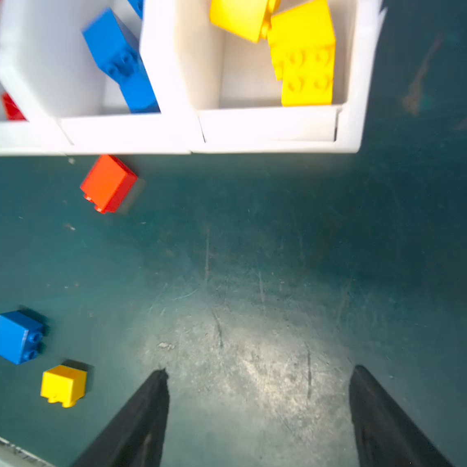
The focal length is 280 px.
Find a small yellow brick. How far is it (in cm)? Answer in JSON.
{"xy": [64, 382], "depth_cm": 23.3}
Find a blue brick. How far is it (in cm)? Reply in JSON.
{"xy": [17, 335], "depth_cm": 25.0}
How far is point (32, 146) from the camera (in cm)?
23.7
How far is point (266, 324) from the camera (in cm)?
20.9
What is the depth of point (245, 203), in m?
0.221
